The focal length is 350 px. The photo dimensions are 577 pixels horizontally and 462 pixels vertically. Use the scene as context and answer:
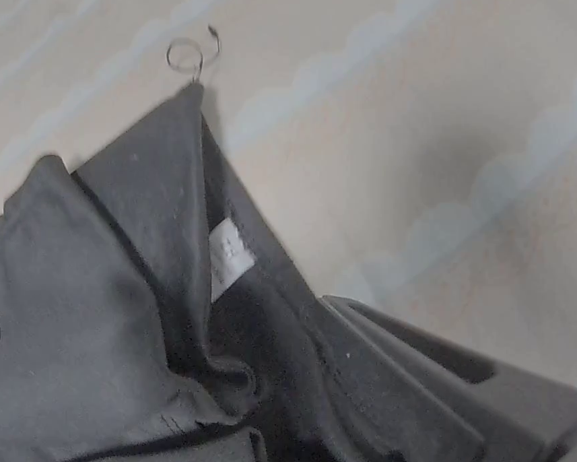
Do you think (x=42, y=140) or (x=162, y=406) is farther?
(x=42, y=140)

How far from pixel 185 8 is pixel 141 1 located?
3.6cm

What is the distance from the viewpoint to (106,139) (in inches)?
6.02

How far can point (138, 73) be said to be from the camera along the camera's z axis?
155mm

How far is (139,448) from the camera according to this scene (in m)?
0.11

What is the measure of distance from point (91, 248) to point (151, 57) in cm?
10.3

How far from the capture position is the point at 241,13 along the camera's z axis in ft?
0.49

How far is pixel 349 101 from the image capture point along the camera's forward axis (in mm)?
137

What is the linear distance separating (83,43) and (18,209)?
0.11 meters

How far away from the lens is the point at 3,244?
0.14 metres

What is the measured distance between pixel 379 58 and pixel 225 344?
4.83 inches

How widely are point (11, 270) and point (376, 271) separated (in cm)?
15.8

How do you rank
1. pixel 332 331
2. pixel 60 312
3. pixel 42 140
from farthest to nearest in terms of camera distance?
pixel 42 140, pixel 60 312, pixel 332 331

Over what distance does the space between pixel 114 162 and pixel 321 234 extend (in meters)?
0.09

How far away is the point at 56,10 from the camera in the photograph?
17.8 cm

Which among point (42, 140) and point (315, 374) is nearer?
point (315, 374)

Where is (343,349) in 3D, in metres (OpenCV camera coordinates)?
(0.015, 0.031, 0.098)

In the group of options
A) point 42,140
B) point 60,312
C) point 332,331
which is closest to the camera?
point 332,331

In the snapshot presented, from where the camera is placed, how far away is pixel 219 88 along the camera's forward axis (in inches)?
5.77

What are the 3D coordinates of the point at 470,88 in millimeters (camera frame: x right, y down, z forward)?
(73, -48, 129)

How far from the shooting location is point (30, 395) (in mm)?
117

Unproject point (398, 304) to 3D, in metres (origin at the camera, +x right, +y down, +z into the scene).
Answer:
(0.038, 0.025, 0.126)
